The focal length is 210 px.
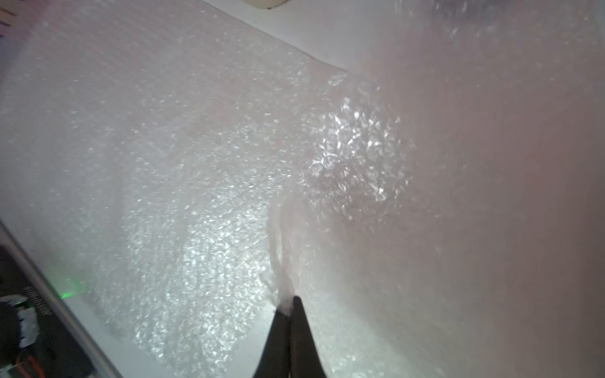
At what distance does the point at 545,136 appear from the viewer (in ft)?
0.543

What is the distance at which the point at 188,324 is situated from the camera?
20.1 cm

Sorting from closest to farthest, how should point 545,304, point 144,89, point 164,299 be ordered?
1. point 545,304
2. point 164,299
3. point 144,89

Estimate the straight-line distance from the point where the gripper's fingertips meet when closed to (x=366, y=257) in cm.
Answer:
10.3

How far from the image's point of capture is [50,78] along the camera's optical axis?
10.49 inches

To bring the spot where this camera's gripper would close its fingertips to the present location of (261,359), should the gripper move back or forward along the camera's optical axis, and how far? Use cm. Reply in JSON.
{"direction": "back", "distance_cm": 3.2}

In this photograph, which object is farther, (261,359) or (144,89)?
(144,89)

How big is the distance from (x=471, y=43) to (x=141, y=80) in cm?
33.0

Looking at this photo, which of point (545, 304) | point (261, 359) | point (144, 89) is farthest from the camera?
point (144, 89)

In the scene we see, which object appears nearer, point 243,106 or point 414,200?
point 414,200

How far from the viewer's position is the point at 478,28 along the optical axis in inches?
7.17

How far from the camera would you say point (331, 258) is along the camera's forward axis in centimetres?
18.4

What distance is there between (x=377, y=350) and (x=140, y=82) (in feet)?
1.122

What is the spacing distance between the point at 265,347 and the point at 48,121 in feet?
1.223

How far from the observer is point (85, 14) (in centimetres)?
26.6

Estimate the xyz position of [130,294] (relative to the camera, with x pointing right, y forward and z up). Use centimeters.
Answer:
(-16.7, 21.5, -10.1)

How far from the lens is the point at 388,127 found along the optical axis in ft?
0.613

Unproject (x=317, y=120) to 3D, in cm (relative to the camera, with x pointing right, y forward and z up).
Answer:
(2.2, 19.8, 6.0)

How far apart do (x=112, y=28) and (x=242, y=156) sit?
0.231 meters

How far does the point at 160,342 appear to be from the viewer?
8.05 inches

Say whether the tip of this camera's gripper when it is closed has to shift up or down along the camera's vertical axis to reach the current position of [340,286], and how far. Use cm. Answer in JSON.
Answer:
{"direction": "down", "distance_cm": 2.7}

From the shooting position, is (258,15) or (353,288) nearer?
(353,288)

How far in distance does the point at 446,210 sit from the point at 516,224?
49 mm

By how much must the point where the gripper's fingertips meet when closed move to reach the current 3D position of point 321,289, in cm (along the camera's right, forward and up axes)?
(2.3, 8.7, -3.0)

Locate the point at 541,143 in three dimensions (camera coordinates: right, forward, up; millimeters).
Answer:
(193, 166, 33)

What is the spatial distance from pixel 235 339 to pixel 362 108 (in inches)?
8.91

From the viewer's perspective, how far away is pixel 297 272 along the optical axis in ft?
0.615
